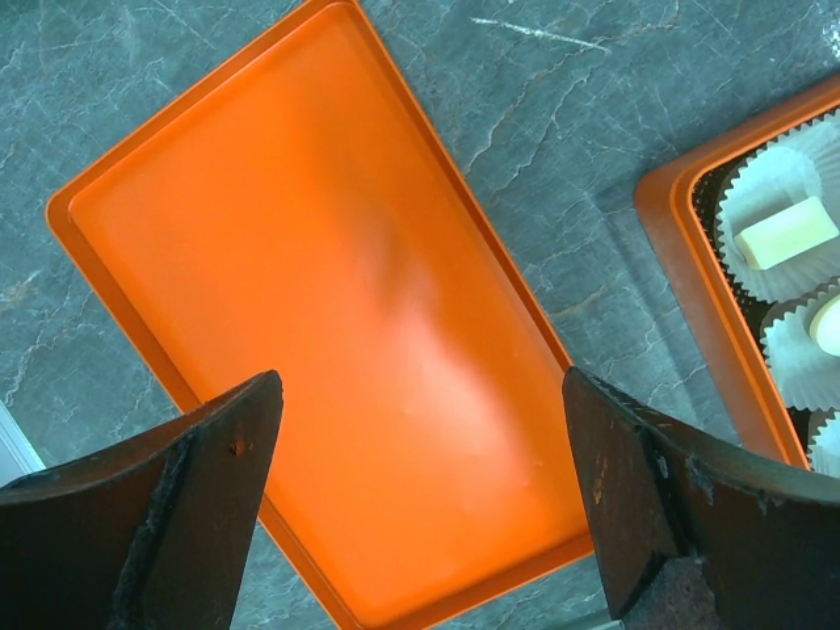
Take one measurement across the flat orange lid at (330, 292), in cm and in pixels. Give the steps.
Physical span ≈ 33.3 cm
Edge pixels: (187, 92), (534, 578)
Span in the image = √((534 - 187)² + (578 - 92)²) = 597 px
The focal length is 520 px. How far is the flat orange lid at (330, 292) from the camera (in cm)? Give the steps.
Depth = focal length · physical span / span in the image = 520 · 33.3 / 597 = 29.0 cm
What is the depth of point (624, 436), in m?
0.10
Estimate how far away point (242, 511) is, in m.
0.12
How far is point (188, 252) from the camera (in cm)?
28.4
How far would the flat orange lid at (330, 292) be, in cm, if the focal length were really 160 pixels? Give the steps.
Depth = focal length · physical span / span in the image = 160 · 33.3 / 597 = 8.9 cm
